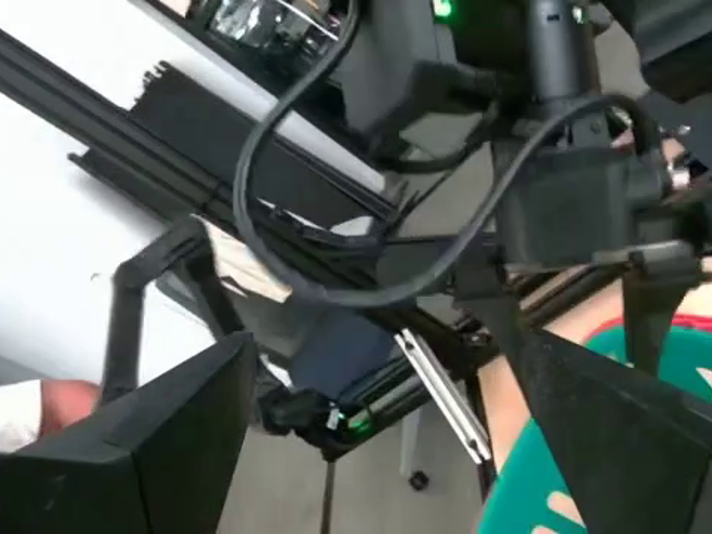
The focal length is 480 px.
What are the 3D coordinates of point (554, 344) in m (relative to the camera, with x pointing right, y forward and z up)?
(0.039, 0.095, -0.015)

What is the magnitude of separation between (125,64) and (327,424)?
10.765 ft

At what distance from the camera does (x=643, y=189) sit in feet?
0.576

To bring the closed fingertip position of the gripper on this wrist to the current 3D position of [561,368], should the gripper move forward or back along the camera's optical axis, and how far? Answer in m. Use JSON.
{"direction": "back", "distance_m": 0.021}

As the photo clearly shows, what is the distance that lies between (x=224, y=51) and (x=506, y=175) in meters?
3.568

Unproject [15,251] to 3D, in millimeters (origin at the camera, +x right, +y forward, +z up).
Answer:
(-1894, 2616, 86)

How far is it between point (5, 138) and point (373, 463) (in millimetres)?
2562

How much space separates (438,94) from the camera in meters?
0.192

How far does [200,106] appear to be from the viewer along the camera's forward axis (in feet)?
10.626

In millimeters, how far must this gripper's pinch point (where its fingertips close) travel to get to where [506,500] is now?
274

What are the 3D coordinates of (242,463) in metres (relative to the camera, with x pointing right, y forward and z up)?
(-0.786, 3.298, -1.360)

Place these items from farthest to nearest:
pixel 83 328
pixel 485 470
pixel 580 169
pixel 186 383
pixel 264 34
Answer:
pixel 264 34 → pixel 83 328 → pixel 485 470 → pixel 580 169 → pixel 186 383

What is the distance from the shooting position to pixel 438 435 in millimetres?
1827

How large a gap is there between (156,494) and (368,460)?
2.208m

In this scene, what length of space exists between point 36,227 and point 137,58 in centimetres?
133.8

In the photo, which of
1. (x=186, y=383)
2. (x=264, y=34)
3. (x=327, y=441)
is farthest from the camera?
(x=264, y=34)

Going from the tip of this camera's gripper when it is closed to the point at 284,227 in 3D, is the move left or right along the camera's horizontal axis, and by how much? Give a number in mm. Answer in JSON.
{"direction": "left", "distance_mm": 77}

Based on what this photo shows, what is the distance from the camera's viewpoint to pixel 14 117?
8.548 ft

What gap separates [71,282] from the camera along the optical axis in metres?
2.748

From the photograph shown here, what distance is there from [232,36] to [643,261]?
11.939 ft

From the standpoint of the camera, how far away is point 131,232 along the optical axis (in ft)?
9.212

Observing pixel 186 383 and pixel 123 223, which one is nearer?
pixel 186 383

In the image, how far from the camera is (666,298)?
21.2 cm

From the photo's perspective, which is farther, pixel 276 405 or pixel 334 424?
pixel 334 424

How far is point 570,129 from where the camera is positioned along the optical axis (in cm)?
17.8

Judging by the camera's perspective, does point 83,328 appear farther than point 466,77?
Yes

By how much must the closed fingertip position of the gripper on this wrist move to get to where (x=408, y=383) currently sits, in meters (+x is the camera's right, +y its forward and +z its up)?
(0.060, 0.523, -0.134)
